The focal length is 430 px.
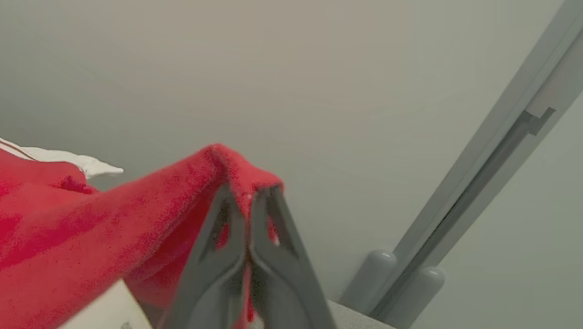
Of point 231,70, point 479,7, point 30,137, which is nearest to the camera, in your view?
point 479,7

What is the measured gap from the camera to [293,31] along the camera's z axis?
495 mm

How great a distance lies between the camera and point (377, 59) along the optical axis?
0.494m

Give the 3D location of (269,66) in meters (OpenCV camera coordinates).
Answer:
(-0.027, -0.118, 0.518)

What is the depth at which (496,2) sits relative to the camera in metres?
0.449

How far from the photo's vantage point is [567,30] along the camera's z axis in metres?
0.452

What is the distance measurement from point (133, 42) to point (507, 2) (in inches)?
16.81

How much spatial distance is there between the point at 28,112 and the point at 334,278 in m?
0.526

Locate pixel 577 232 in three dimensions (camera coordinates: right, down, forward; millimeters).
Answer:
(332, 79, 542)

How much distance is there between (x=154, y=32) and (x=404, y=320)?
0.518 meters

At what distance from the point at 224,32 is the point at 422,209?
32.9 centimetres

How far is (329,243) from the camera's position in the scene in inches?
24.35

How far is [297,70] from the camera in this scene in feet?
1.688

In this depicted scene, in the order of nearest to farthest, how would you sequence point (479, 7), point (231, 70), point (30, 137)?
point (479, 7)
point (231, 70)
point (30, 137)

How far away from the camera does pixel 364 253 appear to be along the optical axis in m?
0.615

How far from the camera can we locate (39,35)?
55.7cm

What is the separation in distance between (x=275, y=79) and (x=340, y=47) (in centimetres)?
8.5

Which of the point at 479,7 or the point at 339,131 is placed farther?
the point at 339,131

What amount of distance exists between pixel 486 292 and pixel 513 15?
0.354 metres

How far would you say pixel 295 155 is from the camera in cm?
56.5

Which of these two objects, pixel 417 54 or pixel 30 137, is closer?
pixel 417 54

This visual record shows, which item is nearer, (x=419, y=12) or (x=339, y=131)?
(x=419, y=12)

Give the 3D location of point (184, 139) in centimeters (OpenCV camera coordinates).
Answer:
(-14.8, -3.5, 58.6)
